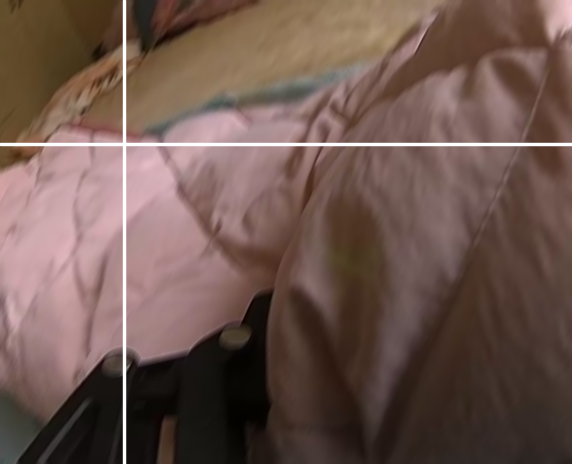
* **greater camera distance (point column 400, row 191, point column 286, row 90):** point column 286, row 90
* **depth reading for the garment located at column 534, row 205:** 5.0 centimetres
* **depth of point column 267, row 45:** 68.3 centimetres
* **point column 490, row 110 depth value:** 6.1 centimetres
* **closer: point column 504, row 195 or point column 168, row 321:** point column 504, row 195
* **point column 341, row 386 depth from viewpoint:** 7.0 centimetres
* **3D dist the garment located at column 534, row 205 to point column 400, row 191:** 2.3 centimetres
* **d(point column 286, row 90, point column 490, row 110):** 41.9 centimetres
